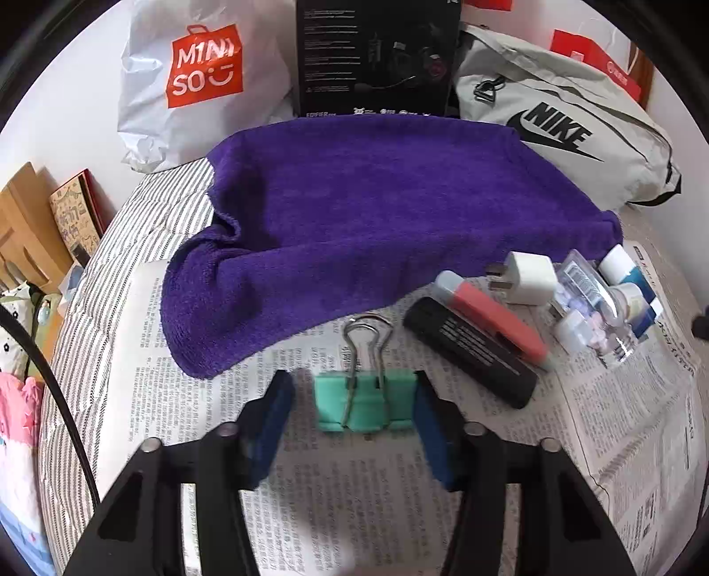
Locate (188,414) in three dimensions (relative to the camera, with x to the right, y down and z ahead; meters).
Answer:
(-0.080, 0.053, 0.110)

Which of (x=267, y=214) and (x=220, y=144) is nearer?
(x=267, y=214)

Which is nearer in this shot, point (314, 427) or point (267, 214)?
point (314, 427)

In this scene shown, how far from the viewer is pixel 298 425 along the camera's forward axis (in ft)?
0.368

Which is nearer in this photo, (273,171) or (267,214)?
(267,214)

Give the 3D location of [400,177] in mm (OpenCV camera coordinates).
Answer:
(45, -115, 218)

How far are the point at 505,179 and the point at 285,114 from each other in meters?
0.286

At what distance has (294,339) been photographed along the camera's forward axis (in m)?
0.137

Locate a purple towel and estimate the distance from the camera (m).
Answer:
(377,208), 0.190 m

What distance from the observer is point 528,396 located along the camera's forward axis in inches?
4.32

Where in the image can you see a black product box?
(377, 58)

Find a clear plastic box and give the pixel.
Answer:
(590, 306)

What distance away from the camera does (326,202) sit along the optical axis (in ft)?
0.637

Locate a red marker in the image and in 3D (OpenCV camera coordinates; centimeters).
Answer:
(492,319), at (7.6, 0.7, 13.2)

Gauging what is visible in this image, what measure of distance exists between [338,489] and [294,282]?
9.5 centimetres

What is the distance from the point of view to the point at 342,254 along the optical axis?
0.122 m

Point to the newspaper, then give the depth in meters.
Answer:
(333, 488), 0.096 meters

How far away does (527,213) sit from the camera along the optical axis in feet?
0.659

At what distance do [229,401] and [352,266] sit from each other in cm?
8.9

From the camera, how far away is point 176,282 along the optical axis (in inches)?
4.36

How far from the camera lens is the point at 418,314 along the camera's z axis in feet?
0.441

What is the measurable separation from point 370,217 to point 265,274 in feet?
0.323

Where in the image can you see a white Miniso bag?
(200,75)
